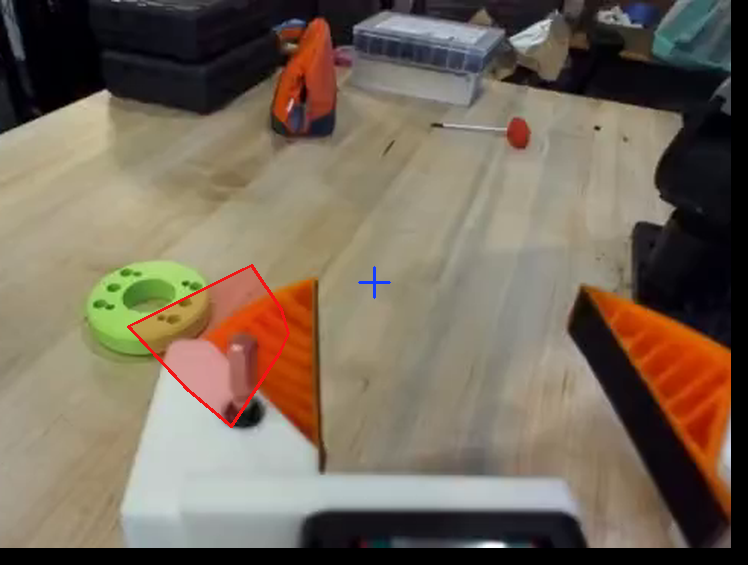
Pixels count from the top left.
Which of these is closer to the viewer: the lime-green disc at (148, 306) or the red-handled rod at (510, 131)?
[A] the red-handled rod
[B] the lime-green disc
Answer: [B] the lime-green disc
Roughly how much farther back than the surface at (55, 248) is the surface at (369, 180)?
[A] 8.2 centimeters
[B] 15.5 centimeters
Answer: [B] 15.5 centimeters
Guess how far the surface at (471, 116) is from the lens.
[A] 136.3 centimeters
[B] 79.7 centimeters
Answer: [B] 79.7 centimeters
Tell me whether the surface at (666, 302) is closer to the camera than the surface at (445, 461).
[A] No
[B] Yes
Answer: [A] No
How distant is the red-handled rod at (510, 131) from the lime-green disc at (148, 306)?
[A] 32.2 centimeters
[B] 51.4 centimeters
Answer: [B] 51.4 centimeters
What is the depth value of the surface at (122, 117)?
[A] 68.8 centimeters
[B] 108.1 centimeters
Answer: [A] 68.8 centimeters
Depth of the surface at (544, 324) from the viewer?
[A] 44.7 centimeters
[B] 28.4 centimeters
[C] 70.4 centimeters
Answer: [A] 44.7 centimeters
